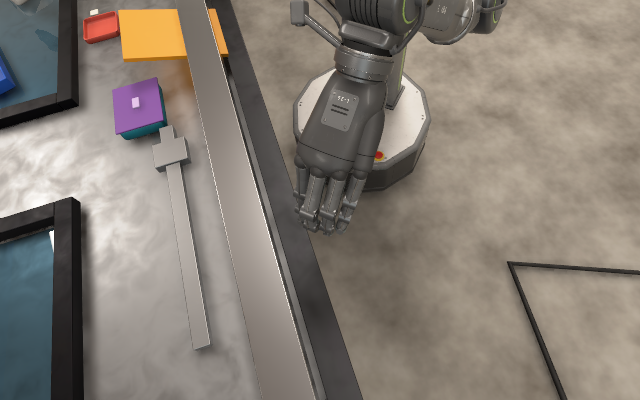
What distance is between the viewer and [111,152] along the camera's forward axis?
2.625 feet

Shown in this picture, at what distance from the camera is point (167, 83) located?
34.67 inches

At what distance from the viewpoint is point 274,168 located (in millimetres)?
712

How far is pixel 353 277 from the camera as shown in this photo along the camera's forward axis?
4.889 feet

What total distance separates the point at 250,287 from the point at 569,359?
131.0 cm

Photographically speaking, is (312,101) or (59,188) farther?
(312,101)

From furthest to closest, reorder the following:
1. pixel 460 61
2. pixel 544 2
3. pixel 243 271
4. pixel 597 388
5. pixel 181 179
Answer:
pixel 544 2 → pixel 460 61 → pixel 597 388 → pixel 181 179 → pixel 243 271

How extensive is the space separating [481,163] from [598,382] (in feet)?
3.04

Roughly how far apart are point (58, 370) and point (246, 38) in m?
2.03

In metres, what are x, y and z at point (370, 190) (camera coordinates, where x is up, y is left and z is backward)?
(0.041, -0.218, -1.574)

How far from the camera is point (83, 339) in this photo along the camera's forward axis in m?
0.62

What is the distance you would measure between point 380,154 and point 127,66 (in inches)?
35.24

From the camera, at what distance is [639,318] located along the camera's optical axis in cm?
133.8

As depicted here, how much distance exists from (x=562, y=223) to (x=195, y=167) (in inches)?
58.56

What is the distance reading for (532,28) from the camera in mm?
2032

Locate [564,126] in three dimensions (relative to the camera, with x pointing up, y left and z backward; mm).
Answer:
(348, -1158, -1731)

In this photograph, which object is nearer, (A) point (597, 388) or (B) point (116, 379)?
(B) point (116, 379)

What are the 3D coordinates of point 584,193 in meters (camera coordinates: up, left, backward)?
(0.028, -1.138, -1.572)

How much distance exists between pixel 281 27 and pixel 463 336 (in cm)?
192.1

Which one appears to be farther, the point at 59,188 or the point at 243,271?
the point at 59,188

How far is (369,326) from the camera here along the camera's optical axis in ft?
4.60

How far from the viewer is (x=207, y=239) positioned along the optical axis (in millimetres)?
689

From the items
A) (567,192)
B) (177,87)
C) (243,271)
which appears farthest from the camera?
(567,192)
